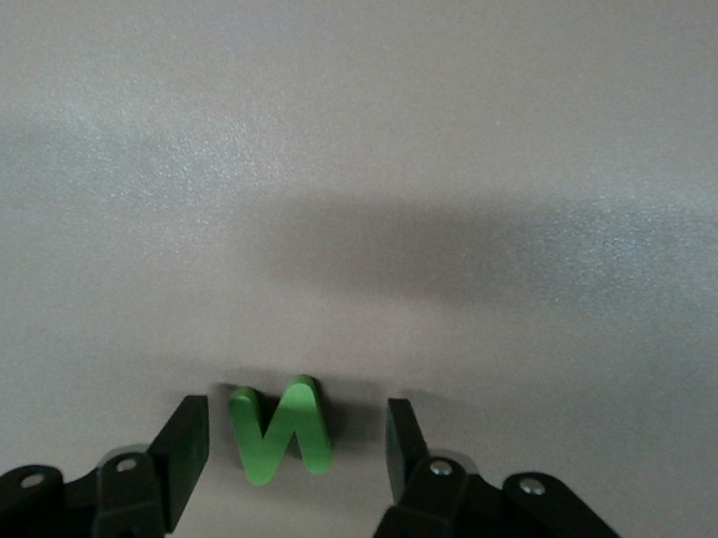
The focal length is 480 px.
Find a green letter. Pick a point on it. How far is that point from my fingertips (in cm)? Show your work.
Where the fingertips would meet: pixel (296, 433), depth ~ 16.4 cm
Green letter: pixel (282, 429), depth ~ 15.8 cm
Ahead = object depth - fingertip depth = 15.8 - 16.4 = -0.6 cm
Right of the fingertips ~ -0.4 cm
Down from the fingertips ~ -0.4 cm
Straight-line distance = sqrt(ahead**2 + right**2 + down**2) = sqrt((-0.6)**2 + (-0.4)**2 + (-0.4)**2) = 0.8 cm
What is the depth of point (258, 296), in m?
0.161
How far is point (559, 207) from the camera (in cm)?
15.3
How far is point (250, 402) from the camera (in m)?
0.158
